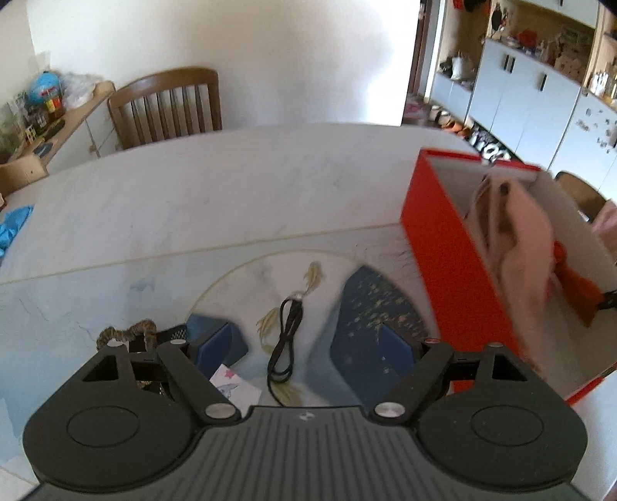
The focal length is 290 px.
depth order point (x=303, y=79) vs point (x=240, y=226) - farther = Point (x=303, y=79)
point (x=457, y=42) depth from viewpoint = 195 centimetres
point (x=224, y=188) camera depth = 39 centimetres
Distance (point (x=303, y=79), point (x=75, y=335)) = 115 centimetres
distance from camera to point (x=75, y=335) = 24 centimetres
